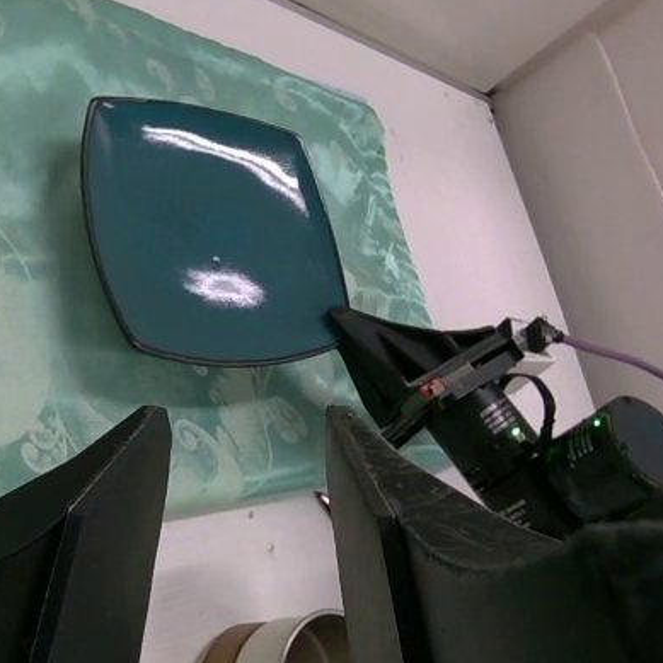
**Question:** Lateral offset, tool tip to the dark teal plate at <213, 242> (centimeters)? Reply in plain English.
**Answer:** Centering the tool tip on the dark teal plate at <213, 242> calls for a sideways translation of 2.9 centimeters to the left.

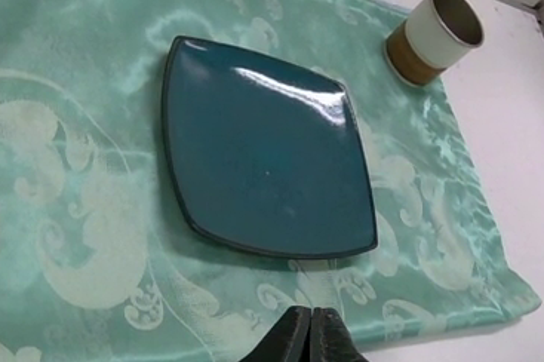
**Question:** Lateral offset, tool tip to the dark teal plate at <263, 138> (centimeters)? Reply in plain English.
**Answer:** Centering the tool tip on the dark teal plate at <263, 138> calls for a sideways translation of 4.8 centimeters to the left.

